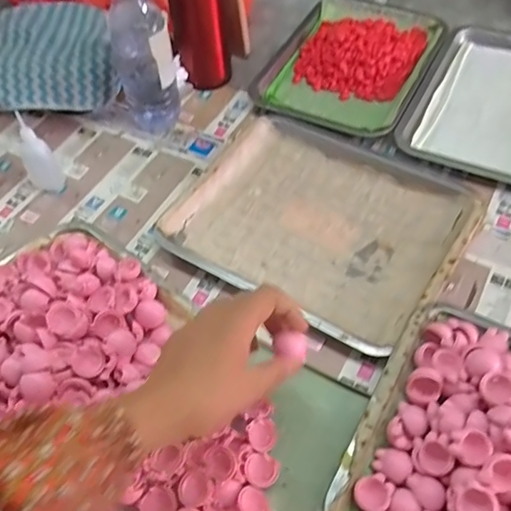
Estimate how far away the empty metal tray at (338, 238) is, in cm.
58.7
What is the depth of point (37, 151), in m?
0.60
